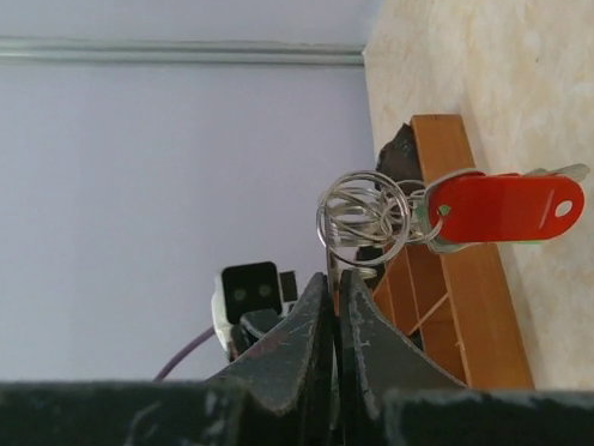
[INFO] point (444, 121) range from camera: 472mm.
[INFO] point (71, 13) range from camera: 789mm.
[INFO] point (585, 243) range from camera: 301mm.
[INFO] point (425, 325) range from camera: 469mm.
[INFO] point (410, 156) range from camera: 467mm.
